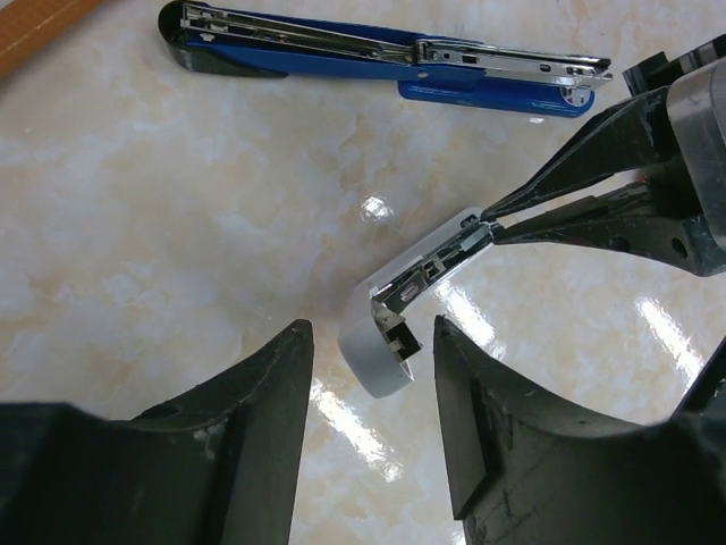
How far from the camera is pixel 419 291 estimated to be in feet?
0.775

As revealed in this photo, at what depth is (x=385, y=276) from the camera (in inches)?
9.82

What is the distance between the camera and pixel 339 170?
10.58 inches

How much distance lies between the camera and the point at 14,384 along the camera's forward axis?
0.210 meters

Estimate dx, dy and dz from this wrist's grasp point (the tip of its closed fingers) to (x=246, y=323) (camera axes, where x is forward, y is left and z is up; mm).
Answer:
(96, 68, -8)

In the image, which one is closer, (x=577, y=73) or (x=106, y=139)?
(x=106, y=139)

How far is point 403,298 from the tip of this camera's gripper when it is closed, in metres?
0.081

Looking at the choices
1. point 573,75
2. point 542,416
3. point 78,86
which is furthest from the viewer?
point 573,75

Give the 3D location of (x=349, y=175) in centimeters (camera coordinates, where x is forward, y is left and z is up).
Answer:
(27.0, 1.1, 5.9)

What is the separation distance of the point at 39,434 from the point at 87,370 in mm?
221

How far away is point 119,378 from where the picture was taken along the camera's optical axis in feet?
0.735

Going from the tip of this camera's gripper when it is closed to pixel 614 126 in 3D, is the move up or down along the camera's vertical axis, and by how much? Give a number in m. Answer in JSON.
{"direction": "up", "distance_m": 0.071}

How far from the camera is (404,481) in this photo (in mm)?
264

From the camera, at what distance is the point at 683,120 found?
0.310 feet

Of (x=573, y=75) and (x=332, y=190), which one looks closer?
(x=332, y=190)

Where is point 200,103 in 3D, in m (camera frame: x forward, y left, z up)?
(0.247, 0.095, 0.095)

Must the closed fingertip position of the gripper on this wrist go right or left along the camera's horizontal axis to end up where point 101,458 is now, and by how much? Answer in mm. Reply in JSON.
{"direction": "left", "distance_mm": 27}

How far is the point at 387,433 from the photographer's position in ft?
0.865

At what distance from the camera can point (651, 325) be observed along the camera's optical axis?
0.332 meters

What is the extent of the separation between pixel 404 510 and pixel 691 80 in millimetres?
254

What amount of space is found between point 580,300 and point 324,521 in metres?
0.223

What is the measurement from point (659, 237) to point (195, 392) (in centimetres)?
16.1

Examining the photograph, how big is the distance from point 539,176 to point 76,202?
9.04 inches

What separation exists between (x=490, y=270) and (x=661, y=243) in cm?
13.8

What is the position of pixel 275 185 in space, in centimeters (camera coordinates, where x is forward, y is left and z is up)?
(25.6, 5.4, 5.1)

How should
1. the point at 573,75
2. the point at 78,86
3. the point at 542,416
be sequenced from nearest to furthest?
the point at 542,416 → the point at 78,86 → the point at 573,75

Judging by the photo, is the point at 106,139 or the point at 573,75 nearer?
the point at 106,139
